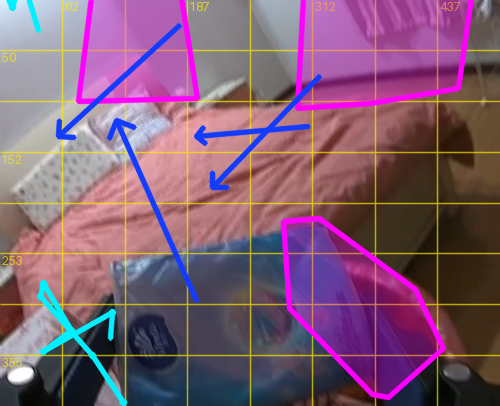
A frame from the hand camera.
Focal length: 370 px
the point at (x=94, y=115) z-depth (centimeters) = 220
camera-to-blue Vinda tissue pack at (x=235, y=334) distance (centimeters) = 9
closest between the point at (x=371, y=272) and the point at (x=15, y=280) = point at (x=371, y=272)
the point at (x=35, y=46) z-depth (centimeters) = 198
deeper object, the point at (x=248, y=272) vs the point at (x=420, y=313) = point at (x=420, y=313)
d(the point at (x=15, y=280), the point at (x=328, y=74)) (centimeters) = 268
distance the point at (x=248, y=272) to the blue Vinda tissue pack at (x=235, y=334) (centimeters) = 2
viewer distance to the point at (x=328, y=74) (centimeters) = 280
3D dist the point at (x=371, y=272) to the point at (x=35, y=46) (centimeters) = 252
